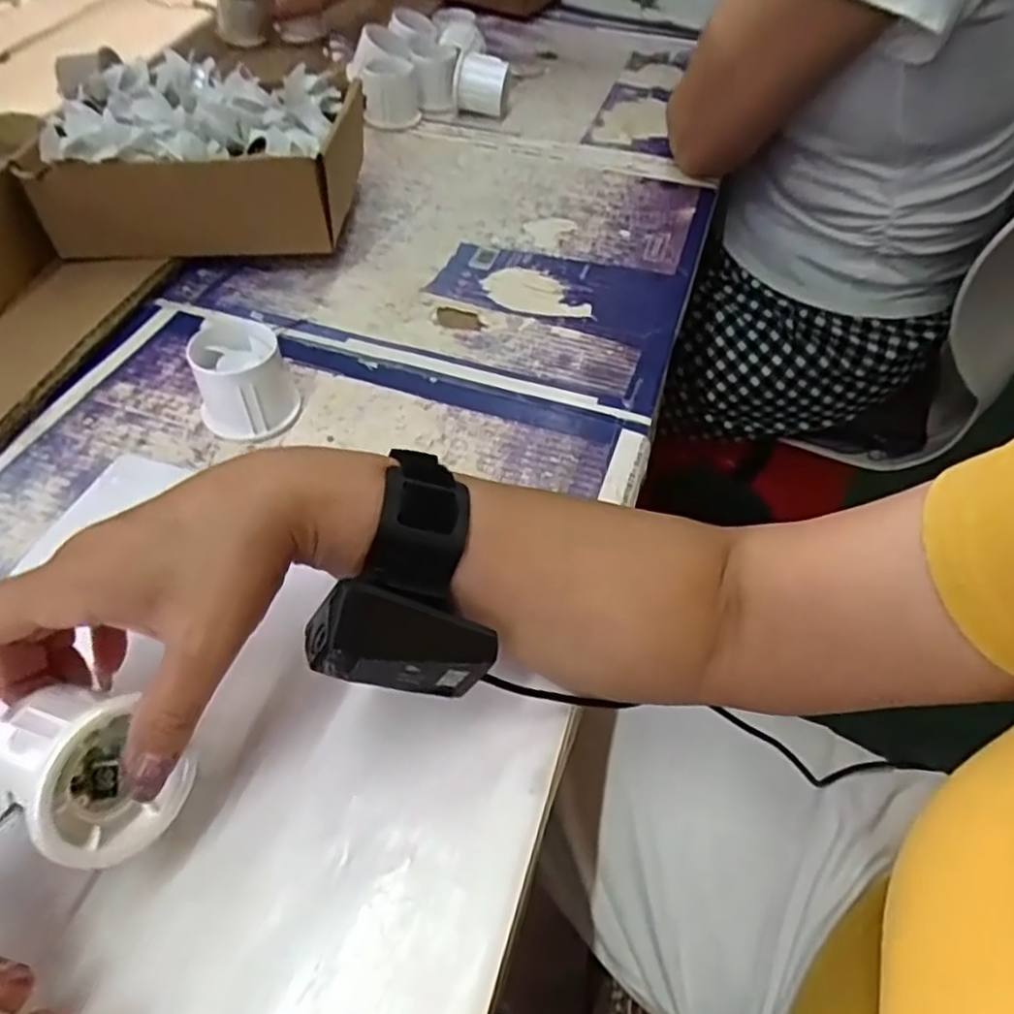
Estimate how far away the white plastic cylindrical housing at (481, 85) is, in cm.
73.3
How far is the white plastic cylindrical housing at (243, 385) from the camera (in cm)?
42.3
